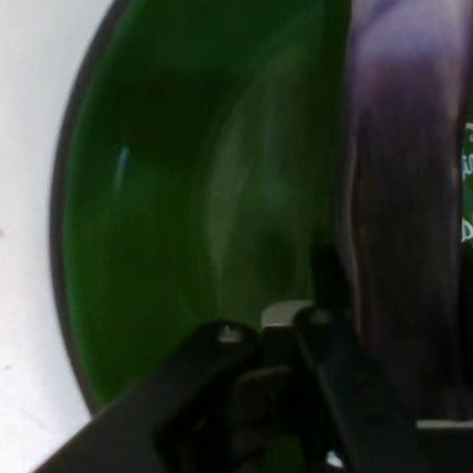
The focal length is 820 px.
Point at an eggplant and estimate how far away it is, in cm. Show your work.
Position in the image: (411, 38)
Opposite edges: (342, 123), (463, 124)
Size in pixels = sqrt((463 - 342)^2 + (124 - 123)^2) = 121 px
Real size: about 2.3 cm
Distance = focal length * real size / size in pixels = 820 * 2.3 / 121 = 15.6 cm
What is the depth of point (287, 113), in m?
0.239
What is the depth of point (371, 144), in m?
0.161
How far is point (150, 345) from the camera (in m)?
0.244
